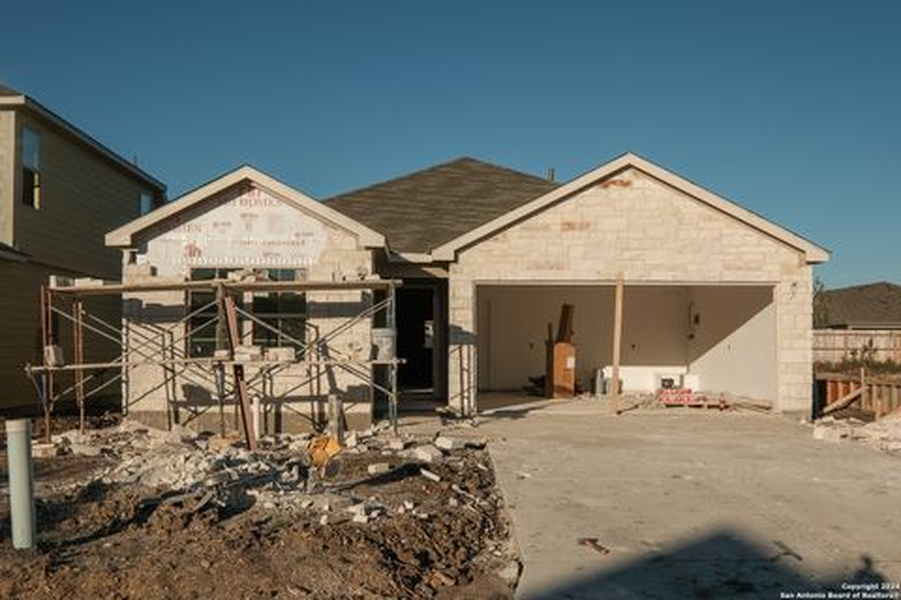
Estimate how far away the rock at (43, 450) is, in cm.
1085.9
